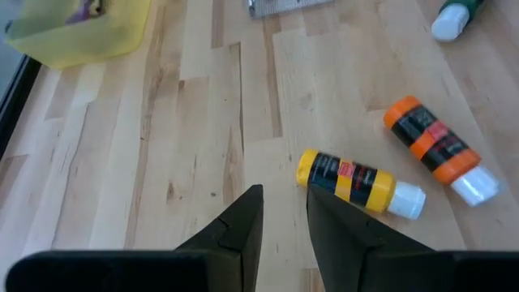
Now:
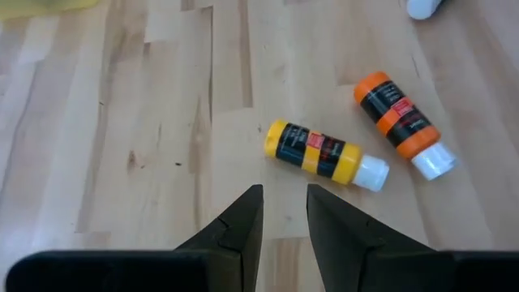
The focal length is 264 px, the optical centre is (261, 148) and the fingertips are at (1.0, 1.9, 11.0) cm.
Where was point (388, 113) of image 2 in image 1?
[421, 138]
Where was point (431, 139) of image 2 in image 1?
[469, 164]
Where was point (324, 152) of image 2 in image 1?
[356, 181]
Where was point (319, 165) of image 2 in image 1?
[351, 193]
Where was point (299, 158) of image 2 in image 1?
[332, 187]
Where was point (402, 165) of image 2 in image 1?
[440, 191]
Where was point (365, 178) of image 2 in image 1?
[400, 206]
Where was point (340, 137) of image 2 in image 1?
[372, 164]
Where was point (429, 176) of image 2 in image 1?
[471, 202]
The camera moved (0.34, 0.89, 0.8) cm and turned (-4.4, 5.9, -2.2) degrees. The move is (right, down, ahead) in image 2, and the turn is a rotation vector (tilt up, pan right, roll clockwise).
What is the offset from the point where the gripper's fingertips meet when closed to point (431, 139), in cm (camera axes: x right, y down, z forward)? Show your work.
Same point in image 1: (469, 164)
Lens distortion: small
Without the rotation = (469, 164) rotated by (4.4, -5.9, 2.2) degrees = (427, 150)
Parallax in y = 150 - 139 = 11 px
Pixels from centre = 150 - 148 = 2 px
Depth = (focal length × move down - pixels from centre × move ahead) / parallax = (264 × 0.89 - 2 × 0.8) / 11 = (234.96 - 1.6) / 11 = 233.36 / 11 = 21.2 cm
Right of the camera ≈ 13.8 cm
Down from the camera ≈ -0.7 cm
Offset = (right, down, depth) - fingertips = (13.8, -0.7, 21.2) - (1.0, 1.9, 11.0) = (12.8, -2.6, 10.2) cm
Is that point where the fingertips would close? no
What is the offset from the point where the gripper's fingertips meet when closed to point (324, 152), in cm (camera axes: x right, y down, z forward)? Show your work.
Same point in image 1: (356, 181)
Lens distortion: small
Without the rotation = (356, 181) rotated by (4.4, -5.9, 2.2) degrees = (325, 163)
Parallax in y = 163 - 152 = 11 px
Pixels from centre = 163 - 148 = 15 px
Depth = (focal length × move down - pixels from centre × move ahead) / parallax = (264 × 0.89 - 15 × 0.8) / 11 = (234.96 - 12) / 11 = 222.96 / 11 = 20.3 cm
Right of the camera = (x - centre x) × depth / focal length = (324 - 261) × 20.3 / 264 = 4.8 cm
Down from the camera = (y - centre y) × depth / focal length = (152 - 148) × 20.3 / 264 = 0.3 cm
Offset = (right, down, depth) - fingertips = (4.8, 0.3, 20.3) - (1.0, 1.9, 11.0) = (3.8, -1.6, 9.3) cm
Is that point where the fingertips would close? no
